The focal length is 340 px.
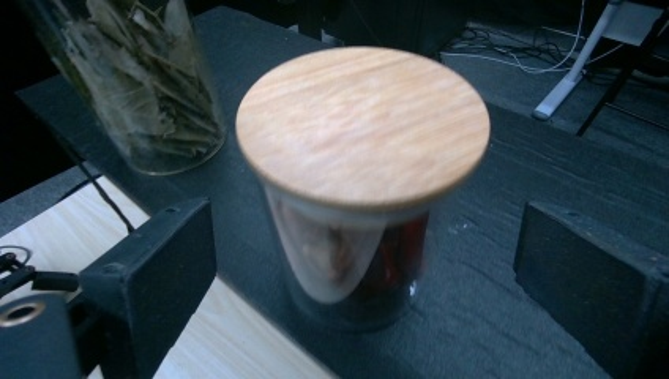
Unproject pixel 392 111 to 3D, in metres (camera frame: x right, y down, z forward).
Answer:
(0.015, -0.021, 0.091)

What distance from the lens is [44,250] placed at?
41.7cm

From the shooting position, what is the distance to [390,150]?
81 mm

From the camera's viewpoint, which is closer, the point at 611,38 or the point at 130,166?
the point at 130,166

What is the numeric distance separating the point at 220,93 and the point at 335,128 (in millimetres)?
191

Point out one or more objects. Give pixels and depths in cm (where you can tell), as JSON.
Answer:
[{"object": "short glass jar", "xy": [355, 267]}, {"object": "light wooden table", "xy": [213, 338], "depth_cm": 34.6}, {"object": "round wooden lid", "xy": [363, 122], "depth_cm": 8.9}, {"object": "black shelf", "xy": [505, 190], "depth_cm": 18.6}]

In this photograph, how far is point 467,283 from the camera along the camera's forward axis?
0.151 m

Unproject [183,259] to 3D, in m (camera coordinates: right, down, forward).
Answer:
(-0.033, 0.016, 0.076)

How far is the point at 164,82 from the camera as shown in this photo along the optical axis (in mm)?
168

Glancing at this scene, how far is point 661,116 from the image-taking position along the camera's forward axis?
1.508 metres

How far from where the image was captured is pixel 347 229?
8.8 cm

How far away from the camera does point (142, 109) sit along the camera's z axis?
169mm

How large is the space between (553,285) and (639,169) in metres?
0.169

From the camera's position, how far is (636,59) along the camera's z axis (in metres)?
1.189

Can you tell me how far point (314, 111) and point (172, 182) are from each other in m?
0.136

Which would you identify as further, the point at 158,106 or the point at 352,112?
the point at 158,106

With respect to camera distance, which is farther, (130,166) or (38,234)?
(38,234)

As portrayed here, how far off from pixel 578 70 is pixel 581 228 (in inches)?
78.28
